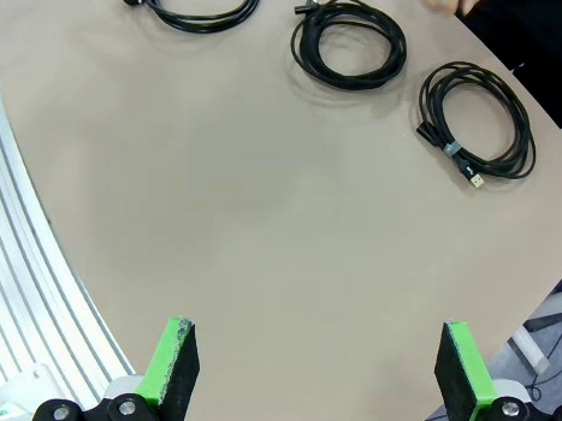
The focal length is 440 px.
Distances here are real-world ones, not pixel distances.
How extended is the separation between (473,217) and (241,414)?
0.329 metres

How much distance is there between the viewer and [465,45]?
54.1 cm

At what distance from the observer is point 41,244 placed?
1.847 feet

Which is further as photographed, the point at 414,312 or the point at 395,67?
the point at 395,67

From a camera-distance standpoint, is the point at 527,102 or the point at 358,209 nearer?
the point at 358,209

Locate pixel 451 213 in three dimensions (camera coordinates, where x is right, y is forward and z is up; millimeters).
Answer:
(192, 461, -4)

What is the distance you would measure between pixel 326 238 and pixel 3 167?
53.1cm

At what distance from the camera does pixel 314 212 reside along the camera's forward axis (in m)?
0.452

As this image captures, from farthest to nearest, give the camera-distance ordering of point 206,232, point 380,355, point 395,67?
point 395,67, point 206,232, point 380,355

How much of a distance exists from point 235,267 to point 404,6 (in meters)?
0.433

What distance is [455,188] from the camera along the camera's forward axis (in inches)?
18.51

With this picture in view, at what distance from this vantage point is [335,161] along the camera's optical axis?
18.55 inches

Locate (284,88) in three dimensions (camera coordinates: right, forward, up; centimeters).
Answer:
(0.3, 49.8, 14.4)

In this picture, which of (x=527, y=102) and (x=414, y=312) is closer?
(x=414, y=312)

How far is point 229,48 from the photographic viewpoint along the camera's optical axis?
0.513 meters

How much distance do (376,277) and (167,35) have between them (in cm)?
39.2

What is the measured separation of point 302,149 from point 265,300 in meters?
0.169

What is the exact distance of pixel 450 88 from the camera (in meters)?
0.507

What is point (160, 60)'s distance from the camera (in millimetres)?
502

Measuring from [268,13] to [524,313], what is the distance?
0.491 meters

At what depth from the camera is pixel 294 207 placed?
1.484ft

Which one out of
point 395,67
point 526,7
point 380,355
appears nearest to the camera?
point 380,355

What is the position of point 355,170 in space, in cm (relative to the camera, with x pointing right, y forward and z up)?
(8.2, 47.0, 4.4)
